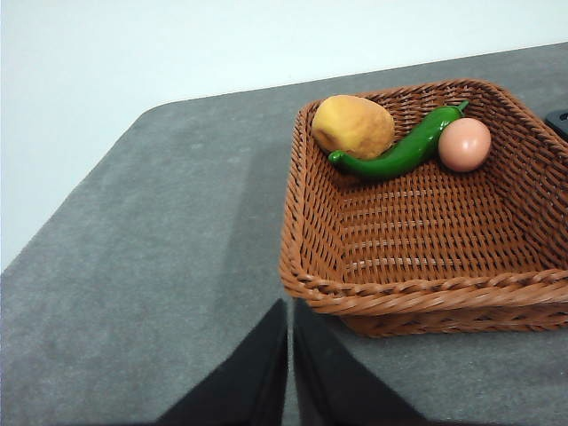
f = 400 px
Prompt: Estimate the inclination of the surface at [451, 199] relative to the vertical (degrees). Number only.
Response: 89

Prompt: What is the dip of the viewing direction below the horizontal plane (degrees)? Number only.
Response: 33

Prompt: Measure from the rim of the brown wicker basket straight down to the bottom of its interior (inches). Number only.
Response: 2.1

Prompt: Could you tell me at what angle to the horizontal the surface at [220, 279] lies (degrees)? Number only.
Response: 0

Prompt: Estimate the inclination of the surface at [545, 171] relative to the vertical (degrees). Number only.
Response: 24

